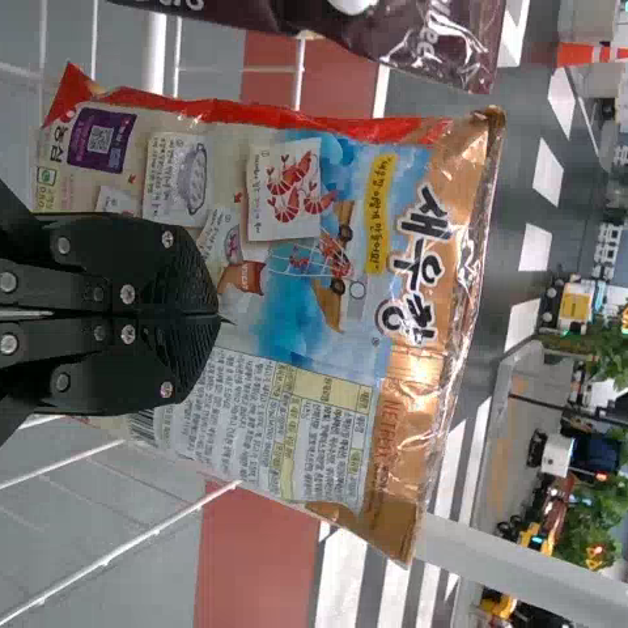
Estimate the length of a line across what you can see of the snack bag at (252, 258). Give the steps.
Actual span ≈ 15.1 cm
Opposite edges: (222, 477), (274, 108)
Span in pixels = √((274 − 222)² + (477 − 108)²) = 373 px
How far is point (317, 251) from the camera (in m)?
0.193
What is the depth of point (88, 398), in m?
0.114
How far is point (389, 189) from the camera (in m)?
0.184
